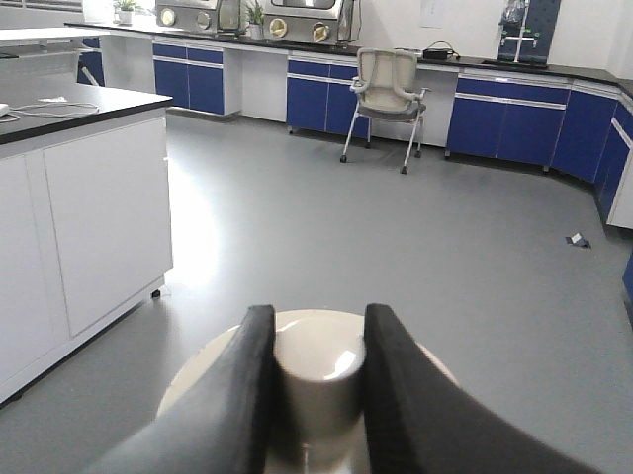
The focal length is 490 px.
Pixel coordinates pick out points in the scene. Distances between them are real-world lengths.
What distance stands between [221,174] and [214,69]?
5.293 feet

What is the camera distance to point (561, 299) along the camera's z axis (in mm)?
2122

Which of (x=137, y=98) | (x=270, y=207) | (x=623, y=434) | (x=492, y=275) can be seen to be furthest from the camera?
(x=270, y=207)

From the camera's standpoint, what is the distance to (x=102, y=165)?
153.4cm

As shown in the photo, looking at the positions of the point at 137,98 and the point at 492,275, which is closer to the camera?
the point at 137,98

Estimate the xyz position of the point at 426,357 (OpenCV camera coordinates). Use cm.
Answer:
(2.2, 2.7, 9.5)

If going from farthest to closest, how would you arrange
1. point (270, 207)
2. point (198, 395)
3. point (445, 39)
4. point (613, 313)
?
point (445, 39), point (270, 207), point (613, 313), point (198, 395)

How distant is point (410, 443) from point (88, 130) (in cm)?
157.2

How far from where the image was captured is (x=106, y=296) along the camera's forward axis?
1.677m

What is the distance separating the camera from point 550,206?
316.4cm

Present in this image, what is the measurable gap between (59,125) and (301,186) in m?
2.050

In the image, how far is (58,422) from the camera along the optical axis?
1378 millimetres

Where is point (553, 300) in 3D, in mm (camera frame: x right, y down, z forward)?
(1020, 342, 2110)

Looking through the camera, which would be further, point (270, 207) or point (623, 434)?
point (270, 207)

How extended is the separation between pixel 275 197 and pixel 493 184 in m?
1.597

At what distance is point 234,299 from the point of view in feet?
6.520

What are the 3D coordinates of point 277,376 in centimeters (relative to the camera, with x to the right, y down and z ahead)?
(-0.8, 3.4, 10.8)

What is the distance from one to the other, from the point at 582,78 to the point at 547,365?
2545 millimetres

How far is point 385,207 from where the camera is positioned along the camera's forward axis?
118.36 inches

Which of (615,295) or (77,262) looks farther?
(615,295)

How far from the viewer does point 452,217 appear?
9.594 ft

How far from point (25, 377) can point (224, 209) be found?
1.552 m

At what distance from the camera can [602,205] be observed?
118.39 inches
